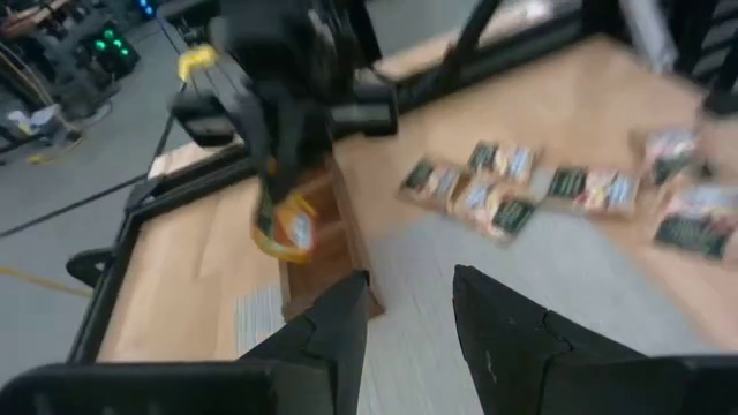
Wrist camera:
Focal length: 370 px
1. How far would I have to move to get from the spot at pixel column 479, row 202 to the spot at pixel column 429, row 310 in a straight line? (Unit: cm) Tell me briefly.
It's about 12.6 cm.
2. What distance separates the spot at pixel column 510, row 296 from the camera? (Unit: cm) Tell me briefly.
I'd estimate 8.1 cm.
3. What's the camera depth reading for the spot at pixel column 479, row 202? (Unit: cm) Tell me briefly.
Roughly 38.4 cm.
